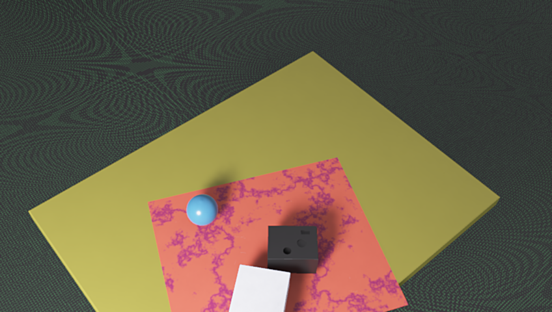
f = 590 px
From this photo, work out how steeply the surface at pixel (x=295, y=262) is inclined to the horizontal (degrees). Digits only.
89
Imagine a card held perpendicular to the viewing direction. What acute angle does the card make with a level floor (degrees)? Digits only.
39
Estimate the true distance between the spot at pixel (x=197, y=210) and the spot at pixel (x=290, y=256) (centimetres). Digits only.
19
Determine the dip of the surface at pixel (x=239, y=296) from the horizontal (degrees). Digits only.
0
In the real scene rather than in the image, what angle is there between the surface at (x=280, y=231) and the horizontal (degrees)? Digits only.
0
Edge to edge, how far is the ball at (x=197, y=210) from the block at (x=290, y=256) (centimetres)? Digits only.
10
